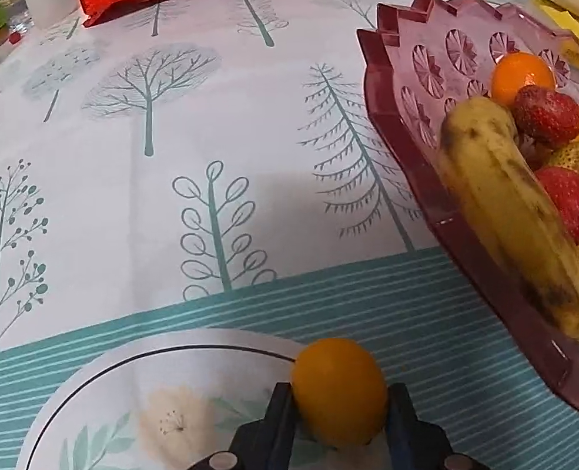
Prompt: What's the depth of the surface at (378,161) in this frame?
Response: Somewhere near 181 millimetres.

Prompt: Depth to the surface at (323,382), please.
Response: Looks like 99 millimetres.

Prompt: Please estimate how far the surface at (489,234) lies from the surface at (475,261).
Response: I'd say 27 millimetres.

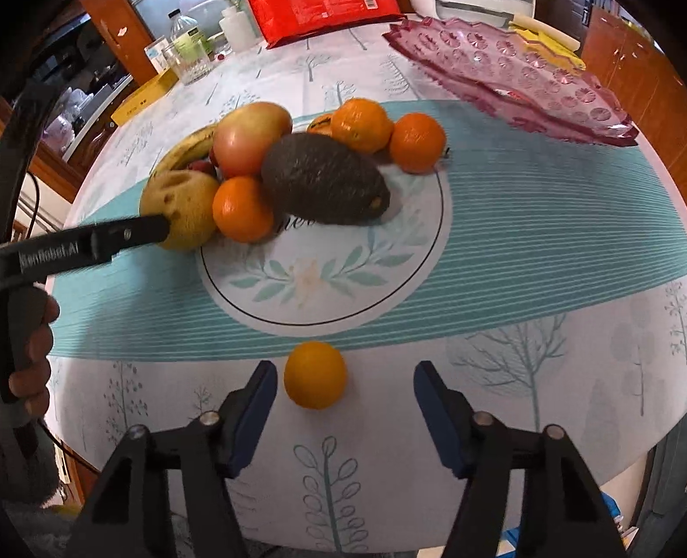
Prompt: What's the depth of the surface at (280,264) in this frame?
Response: Somewhere near 176 millimetres.

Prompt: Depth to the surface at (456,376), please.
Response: Looks like 133 millimetres.

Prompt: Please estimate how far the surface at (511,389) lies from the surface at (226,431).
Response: I'd say 146 millimetres.

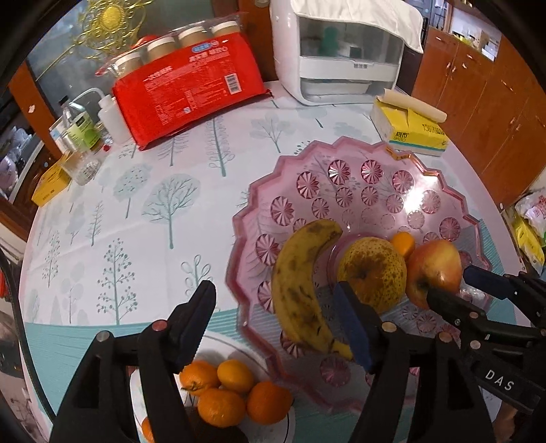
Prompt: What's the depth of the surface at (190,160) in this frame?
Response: Somewhere near 314 millimetres.

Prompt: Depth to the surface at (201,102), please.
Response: Looks like 320 millimetres.

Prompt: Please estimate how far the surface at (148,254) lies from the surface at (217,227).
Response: I'd say 103 millimetres.

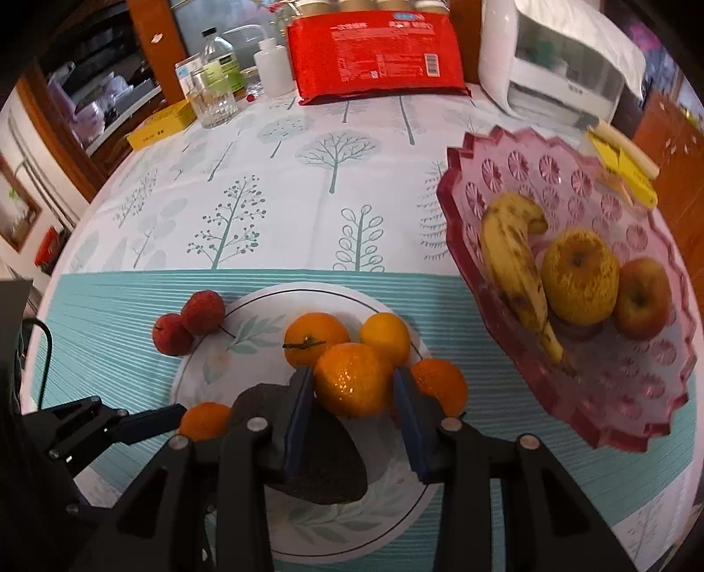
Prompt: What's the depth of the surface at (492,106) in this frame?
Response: Somewhere near 331 millimetres.

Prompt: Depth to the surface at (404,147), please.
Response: Looks like 271 millimetres.

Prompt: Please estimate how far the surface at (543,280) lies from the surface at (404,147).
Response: I'd say 214 millimetres.

